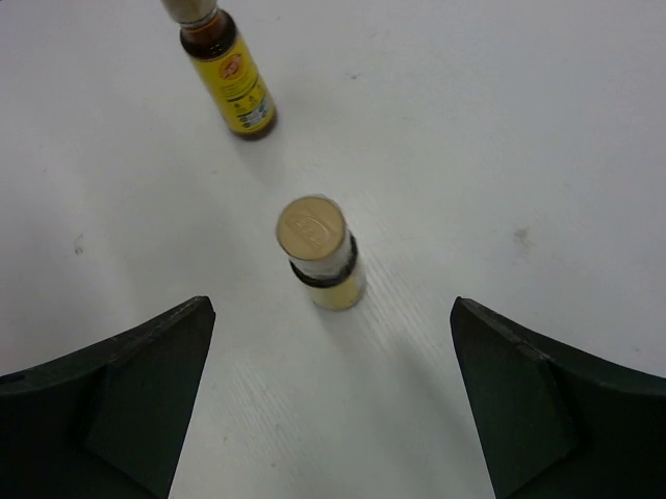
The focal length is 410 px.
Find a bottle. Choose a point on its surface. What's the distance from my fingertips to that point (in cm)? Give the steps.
Where the fingertips would meet: at (329, 305), depth ≈ 14.9 cm
Bottle: at (211, 41), depth ≈ 24.0 cm
Ahead = object depth - fingertip depth = 24.0 - 14.9 = 9.1 cm
Right of the fingertips ≈ -6.9 cm
Down from the fingertips ≈ -14.3 cm
Total distance = √(ahead² + right² + down²) = √(9.1² + (-6.9)² + (-14.3)²) = 18.3 cm
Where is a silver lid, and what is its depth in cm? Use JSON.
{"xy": [181, 16], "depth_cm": 21.9}
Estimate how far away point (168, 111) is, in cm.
35.8
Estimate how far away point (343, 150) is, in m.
0.34
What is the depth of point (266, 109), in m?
0.32
